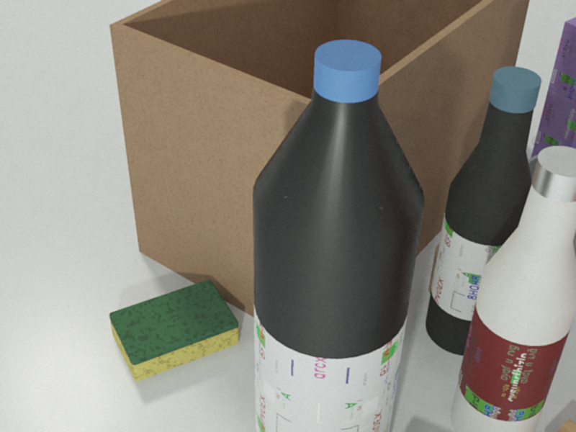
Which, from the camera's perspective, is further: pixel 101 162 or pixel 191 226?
pixel 101 162

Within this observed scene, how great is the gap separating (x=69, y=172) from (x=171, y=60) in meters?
0.296

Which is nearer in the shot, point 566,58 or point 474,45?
point 474,45

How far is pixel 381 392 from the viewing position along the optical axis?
1.530ft

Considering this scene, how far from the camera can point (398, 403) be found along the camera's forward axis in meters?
0.601

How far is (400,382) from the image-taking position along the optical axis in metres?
0.617

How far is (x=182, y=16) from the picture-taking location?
0.640m

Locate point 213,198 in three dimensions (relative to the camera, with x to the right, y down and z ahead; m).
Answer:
(-0.057, -0.013, 0.618)

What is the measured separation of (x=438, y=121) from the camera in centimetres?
64.1

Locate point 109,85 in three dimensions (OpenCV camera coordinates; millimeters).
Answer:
(-210, -154, 955)

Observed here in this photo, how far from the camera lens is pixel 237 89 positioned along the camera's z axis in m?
0.540

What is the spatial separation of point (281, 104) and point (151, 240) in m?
0.235

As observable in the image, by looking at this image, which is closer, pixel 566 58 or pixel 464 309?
pixel 464 309

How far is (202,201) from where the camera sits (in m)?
0.629

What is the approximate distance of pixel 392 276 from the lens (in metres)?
0.406

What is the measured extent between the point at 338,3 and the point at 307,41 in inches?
2.18

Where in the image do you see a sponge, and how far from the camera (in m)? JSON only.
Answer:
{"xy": [173, 329], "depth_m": 0.621}

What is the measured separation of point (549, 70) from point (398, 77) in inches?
20.59
